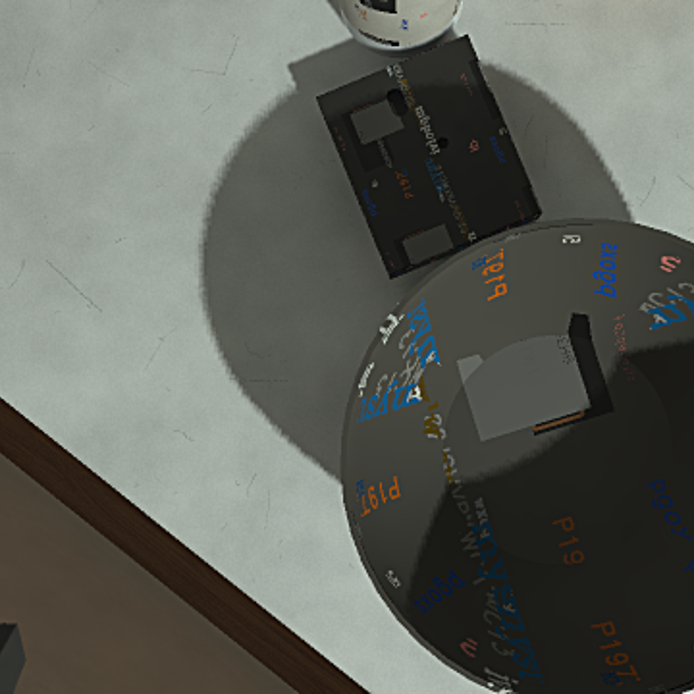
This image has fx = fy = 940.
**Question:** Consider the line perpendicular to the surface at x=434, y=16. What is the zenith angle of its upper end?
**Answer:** 90°

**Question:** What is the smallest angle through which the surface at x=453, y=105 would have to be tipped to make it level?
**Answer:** 0°

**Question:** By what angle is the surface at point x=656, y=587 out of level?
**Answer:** 53°

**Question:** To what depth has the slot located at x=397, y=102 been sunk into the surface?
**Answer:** 0.6 centimetres

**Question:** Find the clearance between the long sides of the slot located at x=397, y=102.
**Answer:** 0.7 centimetres

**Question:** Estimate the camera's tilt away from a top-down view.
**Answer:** 5°

